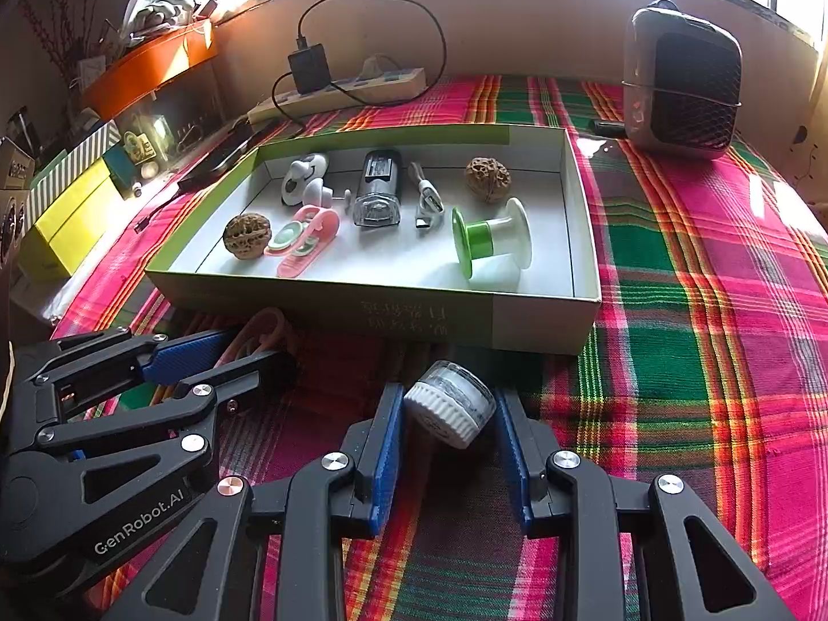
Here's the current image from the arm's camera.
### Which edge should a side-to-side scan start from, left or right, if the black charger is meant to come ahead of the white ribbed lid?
Left

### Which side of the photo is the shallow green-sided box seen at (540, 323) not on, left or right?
Left

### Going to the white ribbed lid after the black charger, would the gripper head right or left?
Right

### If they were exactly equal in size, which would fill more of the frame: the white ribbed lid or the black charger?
The white ribbed lid

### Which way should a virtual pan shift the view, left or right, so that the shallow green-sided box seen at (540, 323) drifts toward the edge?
Left

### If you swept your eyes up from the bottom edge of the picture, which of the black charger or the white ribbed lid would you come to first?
The white ribbed lid

